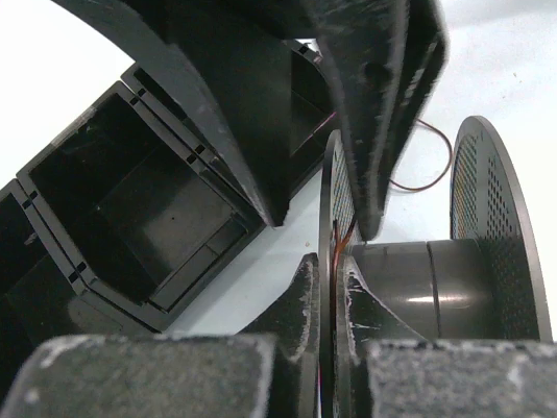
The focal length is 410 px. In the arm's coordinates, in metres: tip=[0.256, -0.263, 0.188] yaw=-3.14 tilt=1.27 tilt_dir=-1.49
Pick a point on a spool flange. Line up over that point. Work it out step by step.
Spool flange: pixel (331, 203)
Spot straight below the gripper: (331, 265)
Gap right in the image: about 0.005 m
Gap up in the image: about 0.017 m
Image right, in the arm's axes = (cos(yaw), sin(yaw)) = (cos(-3.14), sin(-3.14)) = (-1.000, -0.002)
Image up, in the arm's axes = (-sin(yaw), cos(yaw)) = (0.002, -1.000)
Move = gap right * image right + gap up * image up = 0.005 * (-1.000, -0.002) + 0.017 * (0.002, -1.000) = (-0.005, -0.017) m
Target = tip + move = (0.256, -0.263) + (-0.005, -0.017) = (0.251, -0.280) m
Length of the move = sqrt((-0.005)^2 + (-0.017)^2) = 0.018 m
Lined up before moving (within 0.02 m)? 0.018 < 0.02, so yes
